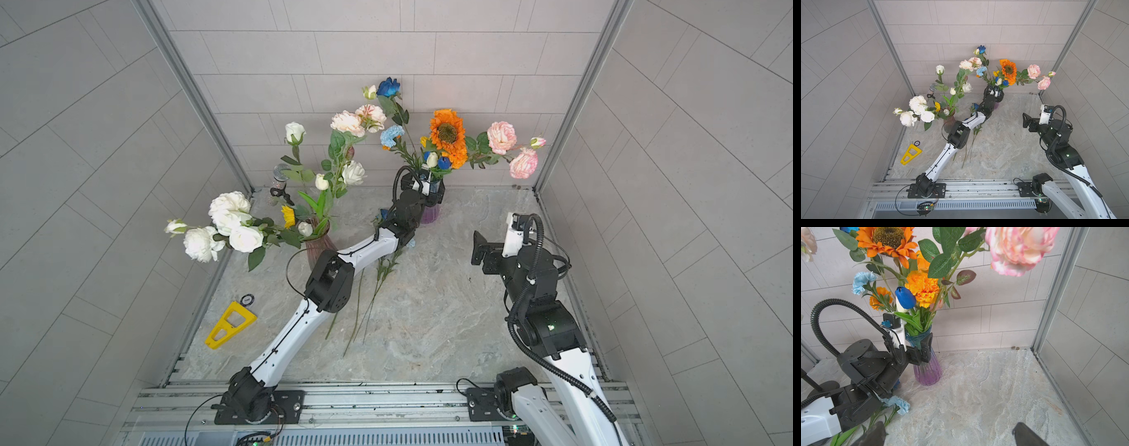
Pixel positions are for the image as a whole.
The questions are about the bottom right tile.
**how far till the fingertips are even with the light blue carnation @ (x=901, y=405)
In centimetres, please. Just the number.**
24.3

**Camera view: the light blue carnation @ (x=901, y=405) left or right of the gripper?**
left

